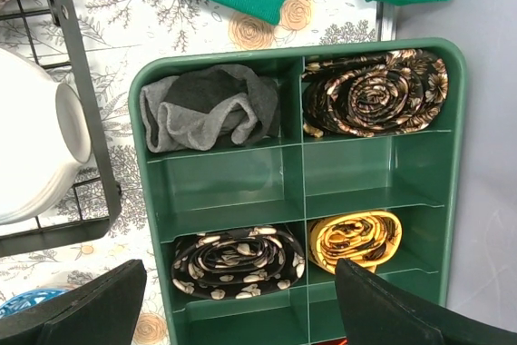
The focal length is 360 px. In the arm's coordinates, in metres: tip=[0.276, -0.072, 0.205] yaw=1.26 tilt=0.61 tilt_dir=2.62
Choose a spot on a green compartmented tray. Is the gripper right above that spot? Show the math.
Green compartmented tray: at (293, 178)
Going straight down, the gripper lands at: (212, 186)
Offset right in the image ≈ 0.067 m
Offset up in the image ≈ 0.012 m
Image right, in the arm's axes = (cos(yaw), sin(yaw)) = (cos(1.26), sin(1.26)) = (0.306, 0.952)
Image up, in the arm's axes = (-sin(yaw), cos(yaw)) = (-0.952, 0.306)
Move = offset right * image right + offset up * image up = 0.067 * (0.306, 0.952) + 0.012 * (-0.952, 0.306) = (0.009, 0.067) m
New position = tip + move = (0.276, -0.072) + (0.009, 0.067) = (0.285, -0.005) m
Distance to move = sqrt(0.009^2 + 0.067^2) = 0.068 m
Lined up (within 0.02 m)? 0.068 >= 0.02, so no
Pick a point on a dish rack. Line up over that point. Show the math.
Dish rack: at (85, 228)
Going straight down, the gripper lands at: (212, 186)
Offset right in the image ≈ -0.107 m
Offset up in the image ≈ -0.026 m
Image right, in the arm's axes = (cos(yaw), sin(yaw)) = (cos(1.26), sin(1.26)) = (0.306, 0.952)
Image up, in the arm's axes = (-sin(yaw), cos(yaw)) = (-0.952, 0.306)
Move = offset right * image right + offset up * image up = -0.107 * (0.306, 0.952) + (-0.026) * (-0.952, 0.306) = (-0.008, -0.110) m
New position = tip + move = (0.276, -0.072) + (-0.008, -0.110) = (0.268, -0.182) m
Distance to move = sqrt((-0.008)^2 + (-0.110)^2) = 0.110 m
Lined up before the move (within 0.02 m)? 0.110 >= 0.02, so no
